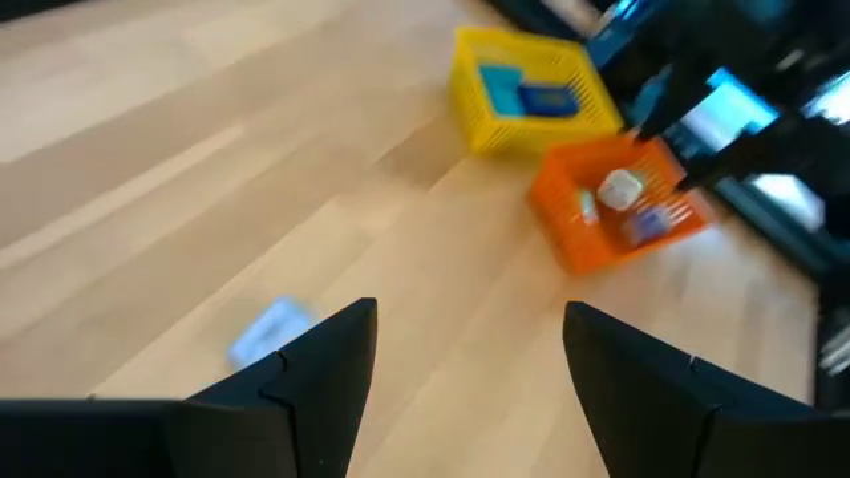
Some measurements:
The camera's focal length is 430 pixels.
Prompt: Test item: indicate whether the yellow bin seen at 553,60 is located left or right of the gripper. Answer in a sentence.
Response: Aligning the TCP with the yellow bin seen at 553,60 requires a shift to the right.

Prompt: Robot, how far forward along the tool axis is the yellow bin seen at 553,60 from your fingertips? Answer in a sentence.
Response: In the gripper's forward direction, the gap from the tips to the yellow bin seen at 553,60 measures 0.401 m.

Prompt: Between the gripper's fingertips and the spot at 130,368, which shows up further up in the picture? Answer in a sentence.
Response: The gripper's fingertips are further up in the picture.

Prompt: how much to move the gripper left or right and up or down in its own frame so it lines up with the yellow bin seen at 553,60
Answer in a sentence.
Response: To center the yellow bin seen at 553,60 on the tool axis, the gripper moves 0.121 m to the right and 0.083 m up.

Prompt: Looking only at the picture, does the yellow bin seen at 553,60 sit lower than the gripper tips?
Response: No.

